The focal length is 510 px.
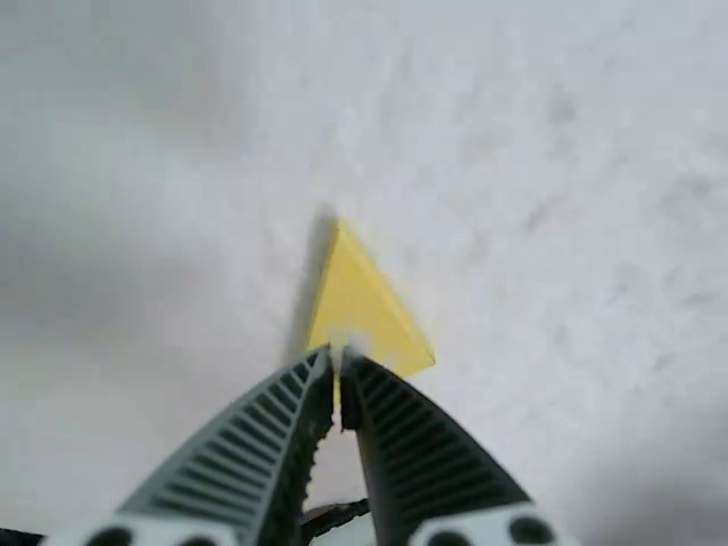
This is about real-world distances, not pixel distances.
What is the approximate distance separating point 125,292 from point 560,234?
14.9 cm

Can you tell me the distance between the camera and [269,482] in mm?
86

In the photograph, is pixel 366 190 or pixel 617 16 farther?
pixel 366 190

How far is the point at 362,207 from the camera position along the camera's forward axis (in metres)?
0.161

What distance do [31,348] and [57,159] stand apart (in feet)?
0.271

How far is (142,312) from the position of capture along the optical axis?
18.4 centimetres

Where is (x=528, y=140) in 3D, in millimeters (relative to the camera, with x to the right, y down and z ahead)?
(48, -38, 149)

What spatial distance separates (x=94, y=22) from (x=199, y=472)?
0.365 ft

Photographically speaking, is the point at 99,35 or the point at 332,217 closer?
the point at 99,35

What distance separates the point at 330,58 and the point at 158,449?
0.184 m

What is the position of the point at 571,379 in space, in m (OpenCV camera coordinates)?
(0.085, 0.044, 0.211)

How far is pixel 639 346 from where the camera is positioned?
0.201 m

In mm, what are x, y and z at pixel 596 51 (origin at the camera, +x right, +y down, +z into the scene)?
(61, -58, 135)

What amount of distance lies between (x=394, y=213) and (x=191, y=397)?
4.59 inches

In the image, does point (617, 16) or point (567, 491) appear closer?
point (617, 16)

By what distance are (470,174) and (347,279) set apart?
0.170 ft

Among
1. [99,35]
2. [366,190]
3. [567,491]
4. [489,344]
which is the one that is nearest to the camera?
[99,35]

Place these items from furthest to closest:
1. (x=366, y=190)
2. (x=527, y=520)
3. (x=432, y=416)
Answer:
(x=366, y=190)
(x=432, y=416)
(x=527, y=520)

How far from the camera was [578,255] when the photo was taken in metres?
0.175

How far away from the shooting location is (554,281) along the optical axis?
181 mm

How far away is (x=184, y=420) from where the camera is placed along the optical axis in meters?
0.218

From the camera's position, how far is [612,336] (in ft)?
0.647

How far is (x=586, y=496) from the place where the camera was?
0.865 ft
